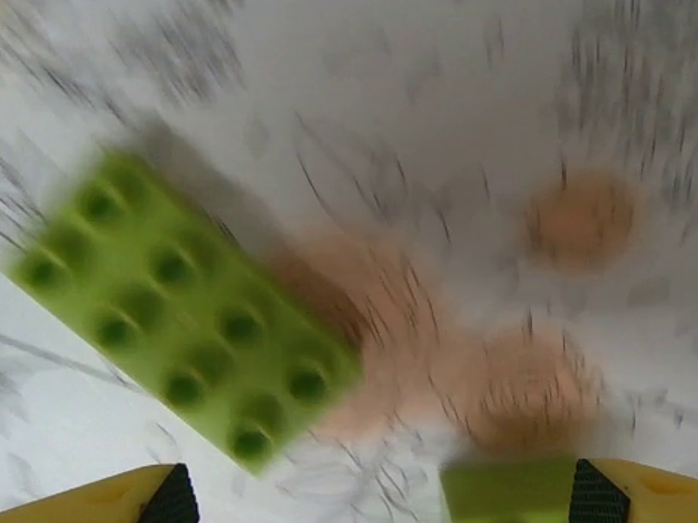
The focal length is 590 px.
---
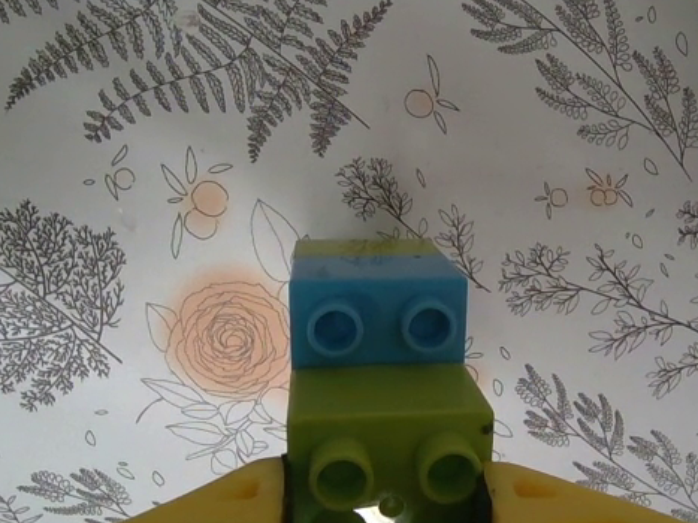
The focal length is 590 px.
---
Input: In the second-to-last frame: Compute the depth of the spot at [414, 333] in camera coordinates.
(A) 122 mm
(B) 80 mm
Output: A
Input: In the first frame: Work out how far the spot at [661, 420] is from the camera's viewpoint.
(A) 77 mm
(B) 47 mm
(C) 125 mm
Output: C
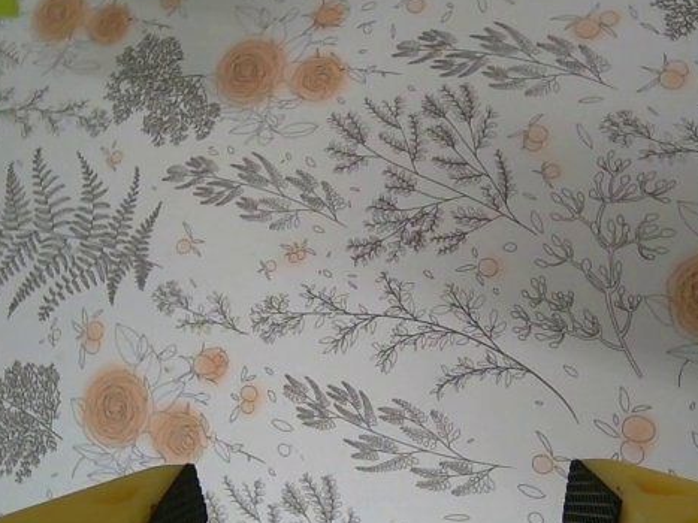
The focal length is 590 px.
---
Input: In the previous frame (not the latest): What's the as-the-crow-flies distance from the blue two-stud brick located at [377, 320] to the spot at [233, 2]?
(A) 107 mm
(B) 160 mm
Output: A
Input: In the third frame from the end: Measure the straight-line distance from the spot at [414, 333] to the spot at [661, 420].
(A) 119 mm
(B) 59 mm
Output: B
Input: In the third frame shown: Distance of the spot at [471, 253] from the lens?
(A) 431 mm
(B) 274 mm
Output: B
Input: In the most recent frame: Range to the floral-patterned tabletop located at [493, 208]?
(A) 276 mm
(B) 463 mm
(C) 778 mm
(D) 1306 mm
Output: A
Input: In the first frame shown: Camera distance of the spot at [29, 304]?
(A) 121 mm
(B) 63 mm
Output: A
